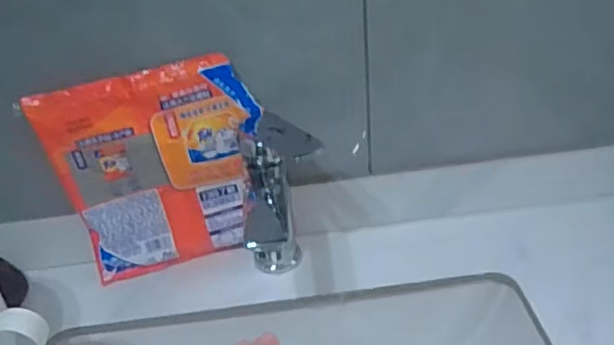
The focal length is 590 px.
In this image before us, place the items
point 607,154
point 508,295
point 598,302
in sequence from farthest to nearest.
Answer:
point 607,154, point 508,295, point 598,302

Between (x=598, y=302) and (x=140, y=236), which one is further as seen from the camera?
(x=140, y=236)

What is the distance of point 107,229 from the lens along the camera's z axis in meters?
0.59

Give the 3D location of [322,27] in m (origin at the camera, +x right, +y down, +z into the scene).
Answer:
(0.014, -0.132, 0.539)

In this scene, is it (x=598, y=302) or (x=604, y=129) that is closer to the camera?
(x=598, y=302)

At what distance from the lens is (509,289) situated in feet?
1.90

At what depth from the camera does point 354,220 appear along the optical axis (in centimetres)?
64.4

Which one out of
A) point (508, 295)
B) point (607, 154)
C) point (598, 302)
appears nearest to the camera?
point (598, 302)

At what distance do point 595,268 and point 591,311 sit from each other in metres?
0.05

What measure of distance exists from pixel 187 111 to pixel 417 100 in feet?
0.73

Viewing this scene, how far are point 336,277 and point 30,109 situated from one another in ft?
1.06

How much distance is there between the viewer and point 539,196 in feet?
2.08

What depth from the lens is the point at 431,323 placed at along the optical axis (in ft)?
1.96

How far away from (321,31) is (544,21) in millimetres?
213

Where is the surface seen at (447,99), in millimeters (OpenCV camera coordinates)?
(139, -72, 590)

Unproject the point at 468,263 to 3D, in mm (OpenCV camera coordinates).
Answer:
(161, 90, 592)

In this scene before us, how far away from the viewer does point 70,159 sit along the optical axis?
0.55 metres

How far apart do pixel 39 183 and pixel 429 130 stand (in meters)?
0.48

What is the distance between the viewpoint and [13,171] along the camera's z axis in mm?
720

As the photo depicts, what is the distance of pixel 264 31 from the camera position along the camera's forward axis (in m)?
0.53

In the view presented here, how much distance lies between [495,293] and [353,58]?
266 millimetres

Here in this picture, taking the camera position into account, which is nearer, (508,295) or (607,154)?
(508,295)

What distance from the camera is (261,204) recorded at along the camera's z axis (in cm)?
53.0
